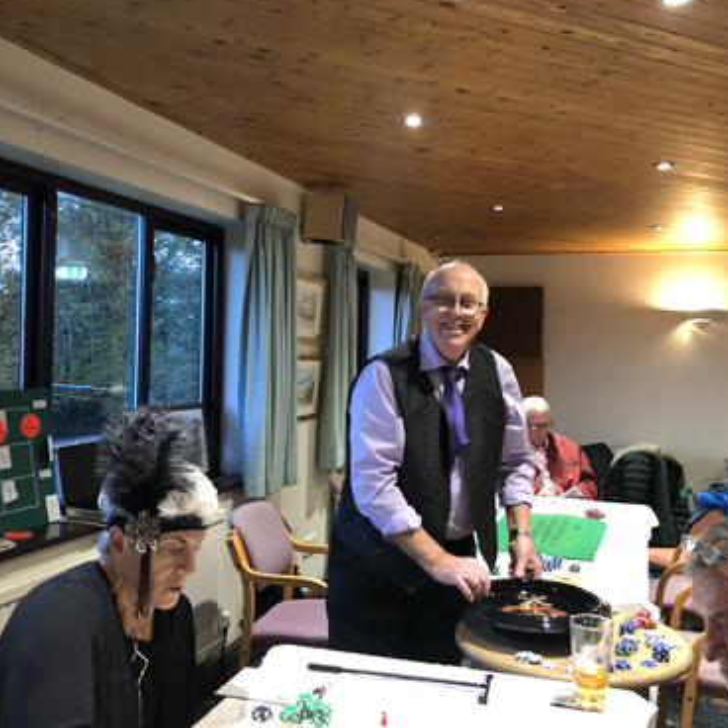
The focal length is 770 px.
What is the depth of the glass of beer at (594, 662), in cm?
143.2
